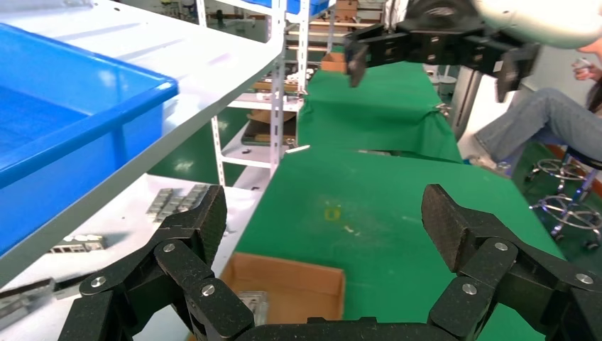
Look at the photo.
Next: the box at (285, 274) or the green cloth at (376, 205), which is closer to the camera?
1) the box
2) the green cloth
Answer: 1)
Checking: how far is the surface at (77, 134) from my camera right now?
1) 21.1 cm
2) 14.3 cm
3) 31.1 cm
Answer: 1)
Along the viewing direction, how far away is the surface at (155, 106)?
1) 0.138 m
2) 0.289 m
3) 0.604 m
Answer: 2)
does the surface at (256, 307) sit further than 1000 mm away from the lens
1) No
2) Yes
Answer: 1)
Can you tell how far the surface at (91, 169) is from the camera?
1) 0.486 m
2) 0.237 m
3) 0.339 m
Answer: 2)
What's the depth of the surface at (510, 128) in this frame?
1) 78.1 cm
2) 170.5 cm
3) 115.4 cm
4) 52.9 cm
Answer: 2)
